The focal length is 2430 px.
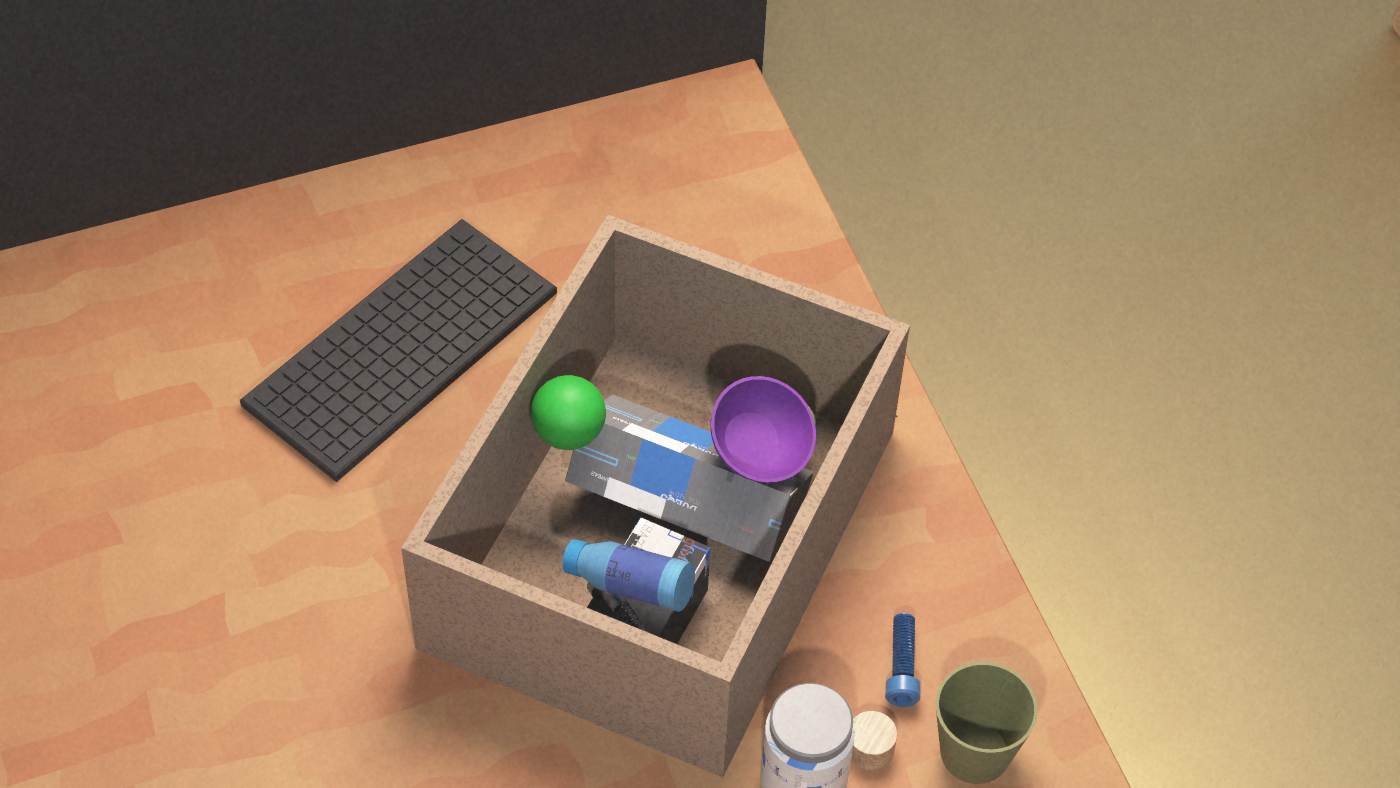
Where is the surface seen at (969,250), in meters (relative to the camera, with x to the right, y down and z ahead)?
(0.365, -0.194, 3.292)

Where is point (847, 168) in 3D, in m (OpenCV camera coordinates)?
(0.205, -0.313, 3.372)

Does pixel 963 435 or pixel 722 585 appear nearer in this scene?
pixel 722 585

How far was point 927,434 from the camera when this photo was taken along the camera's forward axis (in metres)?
2.317

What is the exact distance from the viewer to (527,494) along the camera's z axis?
7.421 ft

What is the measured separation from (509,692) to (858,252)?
4.222ft

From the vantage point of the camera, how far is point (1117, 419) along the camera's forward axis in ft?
10.286

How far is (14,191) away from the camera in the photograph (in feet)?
7.745

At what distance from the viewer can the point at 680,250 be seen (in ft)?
7.289

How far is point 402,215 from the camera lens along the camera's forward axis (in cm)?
245.8

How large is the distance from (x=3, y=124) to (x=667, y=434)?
0.694m

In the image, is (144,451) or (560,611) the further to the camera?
(144,451)

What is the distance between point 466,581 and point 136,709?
0.337m

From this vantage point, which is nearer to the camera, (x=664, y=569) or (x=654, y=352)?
(x=664, y=569)

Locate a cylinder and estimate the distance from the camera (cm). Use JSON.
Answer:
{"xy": [873, 740], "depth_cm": 209.3}

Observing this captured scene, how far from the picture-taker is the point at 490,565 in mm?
2216

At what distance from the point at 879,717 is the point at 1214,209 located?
57.42 inches

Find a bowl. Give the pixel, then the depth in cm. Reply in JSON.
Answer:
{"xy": [763, 429], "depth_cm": 219.4}

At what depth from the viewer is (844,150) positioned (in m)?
3.391
